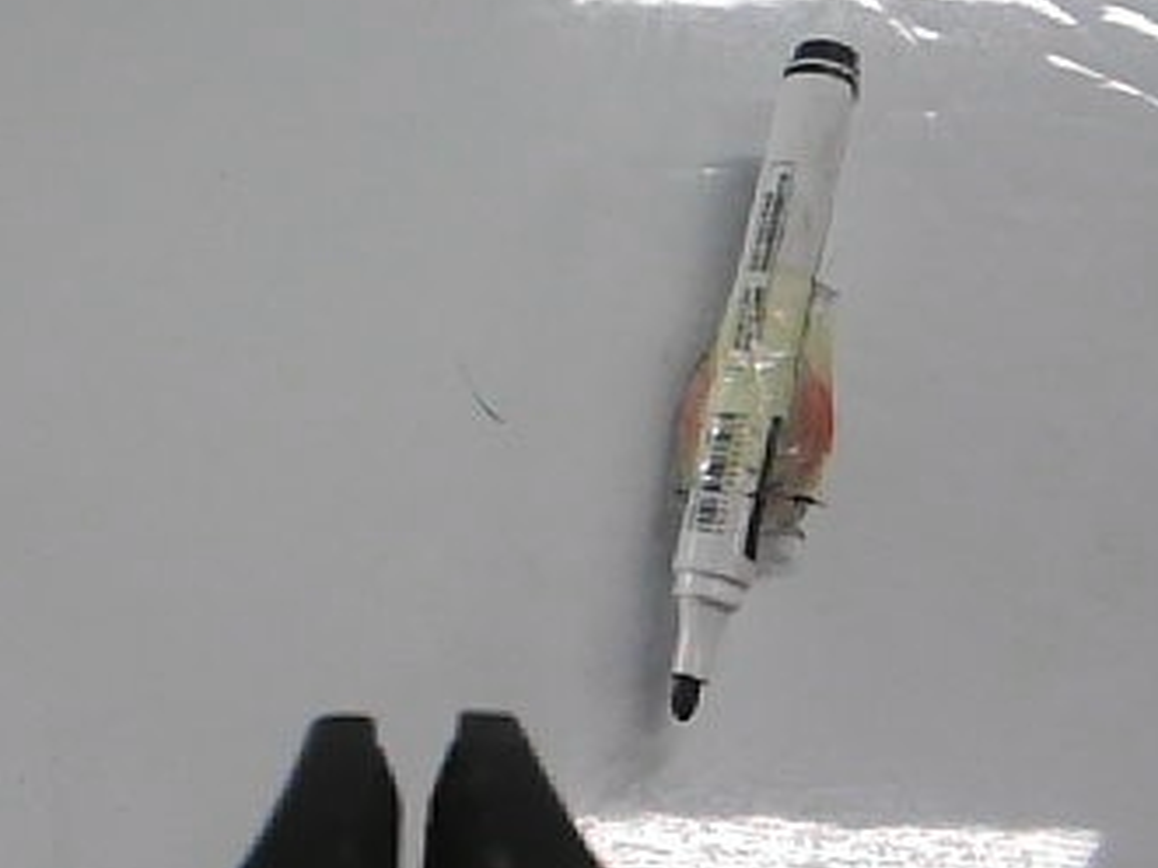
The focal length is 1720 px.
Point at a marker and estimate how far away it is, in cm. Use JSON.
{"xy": [778, 278], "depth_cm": 33.3}
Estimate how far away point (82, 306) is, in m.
0.352
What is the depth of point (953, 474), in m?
0.346
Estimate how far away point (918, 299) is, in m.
0.359
